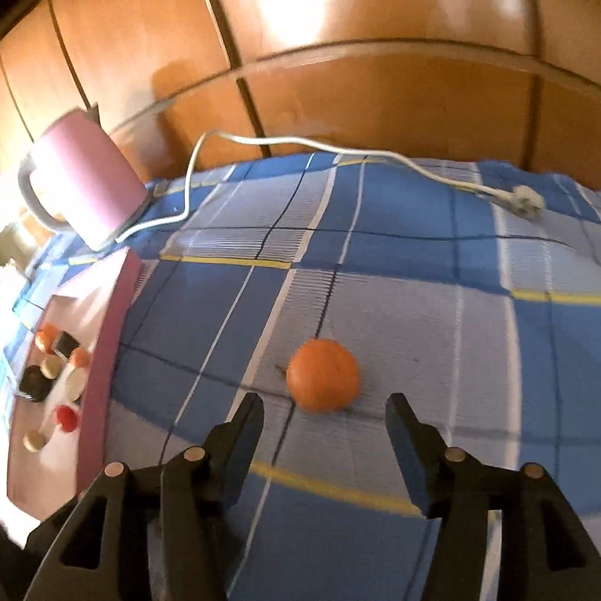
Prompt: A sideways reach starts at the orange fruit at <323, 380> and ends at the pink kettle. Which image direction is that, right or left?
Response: Left

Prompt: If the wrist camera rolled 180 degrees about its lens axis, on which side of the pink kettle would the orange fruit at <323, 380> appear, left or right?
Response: Left

